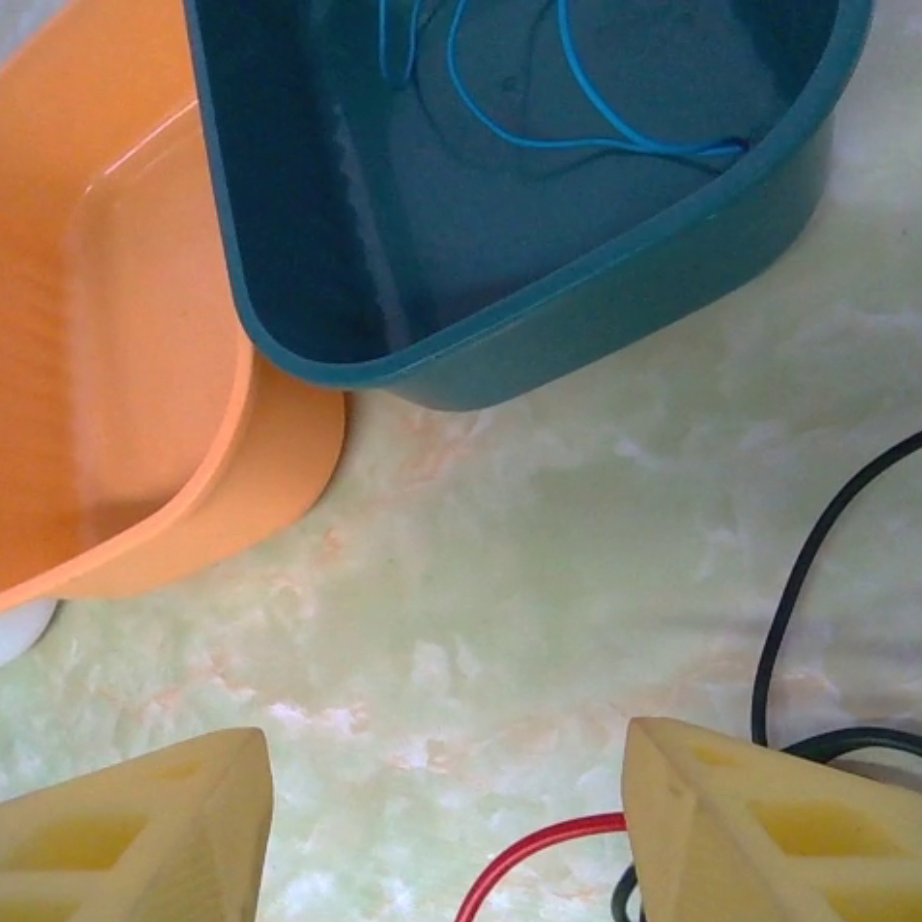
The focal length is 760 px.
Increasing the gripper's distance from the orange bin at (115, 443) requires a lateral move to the right.
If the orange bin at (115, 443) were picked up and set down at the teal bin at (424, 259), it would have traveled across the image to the right.
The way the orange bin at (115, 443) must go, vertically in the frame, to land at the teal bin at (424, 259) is up.
